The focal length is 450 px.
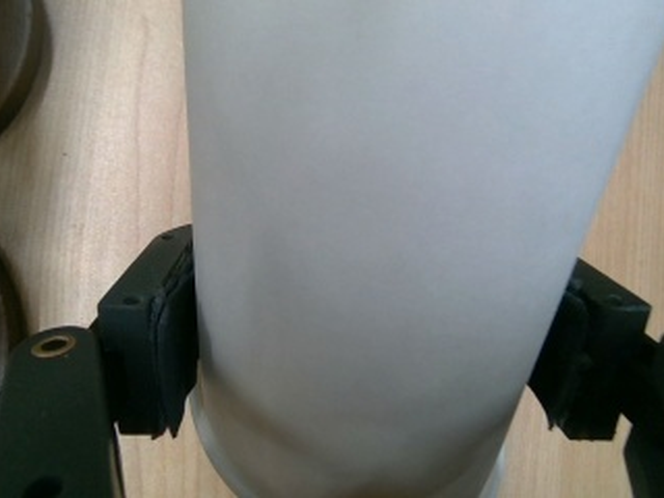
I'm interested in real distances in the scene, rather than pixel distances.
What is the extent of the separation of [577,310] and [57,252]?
14.7cm

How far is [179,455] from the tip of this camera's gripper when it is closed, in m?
0.09

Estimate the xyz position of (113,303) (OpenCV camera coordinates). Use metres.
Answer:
(-0.029, 0.007, 0.058)

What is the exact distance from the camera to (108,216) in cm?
14.6

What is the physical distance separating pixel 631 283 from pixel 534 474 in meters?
0.09

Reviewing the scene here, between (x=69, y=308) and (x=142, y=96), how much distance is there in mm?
76

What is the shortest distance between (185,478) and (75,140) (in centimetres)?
12.0

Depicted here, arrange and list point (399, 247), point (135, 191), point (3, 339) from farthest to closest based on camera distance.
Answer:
point (135, 191), point (3, 339), point (399, 247)

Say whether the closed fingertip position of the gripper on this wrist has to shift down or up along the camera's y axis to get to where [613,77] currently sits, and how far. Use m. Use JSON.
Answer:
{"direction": "up", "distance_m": 0.018}

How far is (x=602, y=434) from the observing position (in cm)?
6.5

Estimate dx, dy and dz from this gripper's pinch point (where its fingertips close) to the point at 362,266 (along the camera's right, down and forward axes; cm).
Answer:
(0.1, 0.0, -6.6)

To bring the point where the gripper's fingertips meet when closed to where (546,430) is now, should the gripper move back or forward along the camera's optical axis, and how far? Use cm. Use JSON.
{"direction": "forward", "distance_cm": 6.8}

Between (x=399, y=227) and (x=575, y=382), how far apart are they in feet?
0.12

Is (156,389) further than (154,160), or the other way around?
(154,160)

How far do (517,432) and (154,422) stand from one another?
0.16 metres

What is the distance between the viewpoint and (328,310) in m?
0.05

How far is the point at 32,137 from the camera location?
0.14 metres

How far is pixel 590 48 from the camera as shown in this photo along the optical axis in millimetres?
41

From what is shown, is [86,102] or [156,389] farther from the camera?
[86,102]

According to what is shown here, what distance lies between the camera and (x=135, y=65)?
15.2cm

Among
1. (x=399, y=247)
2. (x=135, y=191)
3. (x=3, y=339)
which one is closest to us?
(x=399, y=247)

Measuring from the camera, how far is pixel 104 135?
0.485ft

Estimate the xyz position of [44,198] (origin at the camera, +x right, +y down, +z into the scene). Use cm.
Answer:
(-9.5, -1.7, 14.2)

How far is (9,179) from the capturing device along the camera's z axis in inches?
5.50

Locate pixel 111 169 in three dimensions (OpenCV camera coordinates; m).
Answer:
(-0.075, -0.027, 0.148)

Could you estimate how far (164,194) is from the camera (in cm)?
15.1
